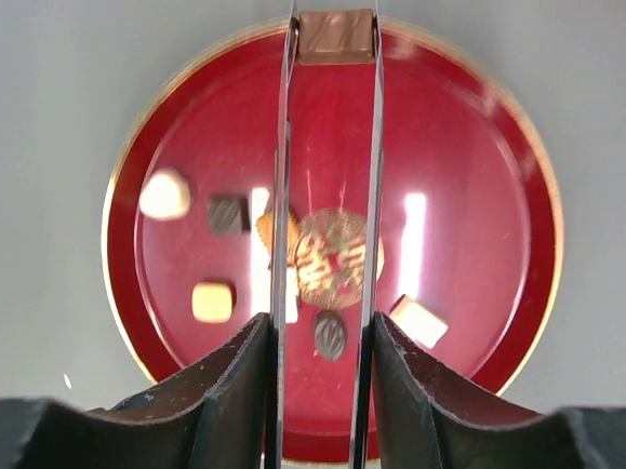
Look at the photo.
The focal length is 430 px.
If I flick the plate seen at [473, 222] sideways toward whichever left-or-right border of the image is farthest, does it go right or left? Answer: left
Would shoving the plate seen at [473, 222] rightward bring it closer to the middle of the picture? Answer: no
